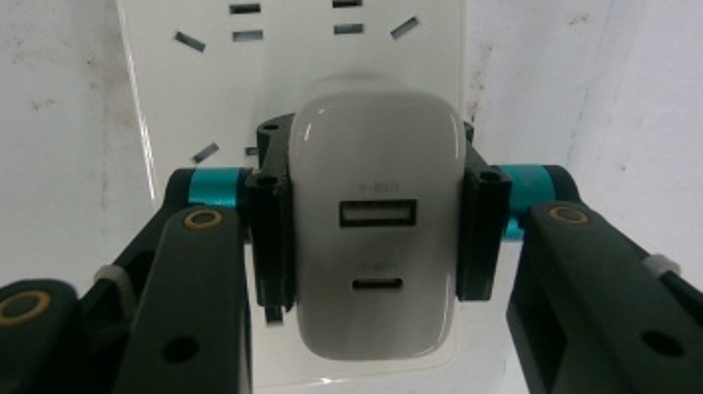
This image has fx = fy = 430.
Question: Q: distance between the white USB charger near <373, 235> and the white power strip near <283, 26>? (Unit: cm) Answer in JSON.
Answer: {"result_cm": 5.8}

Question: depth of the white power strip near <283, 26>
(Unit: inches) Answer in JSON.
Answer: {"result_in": 4.2}

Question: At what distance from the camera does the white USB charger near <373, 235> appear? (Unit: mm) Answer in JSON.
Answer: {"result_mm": 83}

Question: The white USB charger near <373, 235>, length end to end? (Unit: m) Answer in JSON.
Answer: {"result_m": 0.054}

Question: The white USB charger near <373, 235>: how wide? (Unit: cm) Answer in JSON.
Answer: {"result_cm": 3.1}

